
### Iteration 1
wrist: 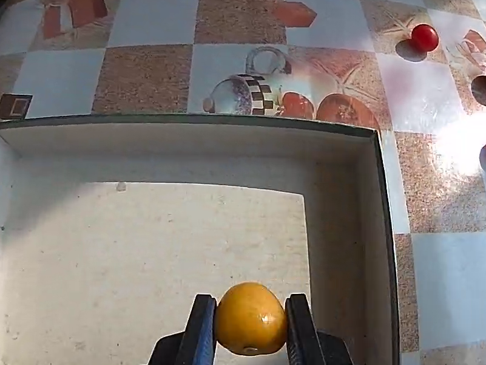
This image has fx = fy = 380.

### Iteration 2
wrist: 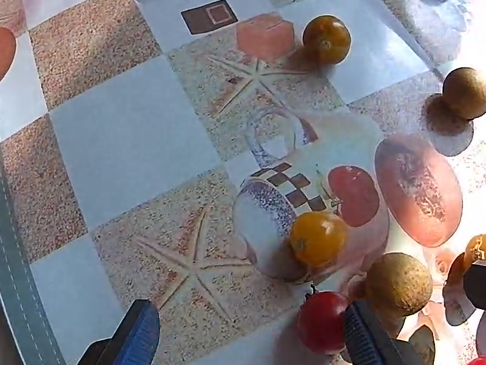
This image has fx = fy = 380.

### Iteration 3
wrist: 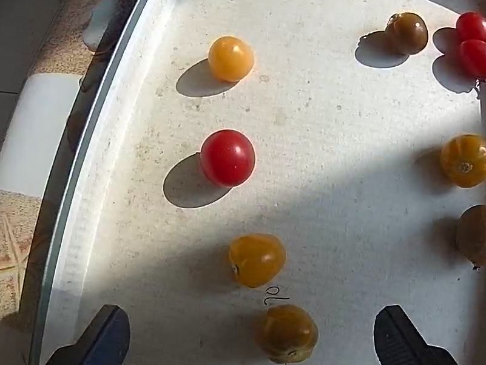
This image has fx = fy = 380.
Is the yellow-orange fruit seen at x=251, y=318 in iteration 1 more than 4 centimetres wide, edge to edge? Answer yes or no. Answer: No.
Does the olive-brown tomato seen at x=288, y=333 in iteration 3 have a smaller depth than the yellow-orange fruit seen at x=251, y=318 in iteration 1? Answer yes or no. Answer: No.
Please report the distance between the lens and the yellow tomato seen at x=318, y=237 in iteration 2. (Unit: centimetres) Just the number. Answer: 13
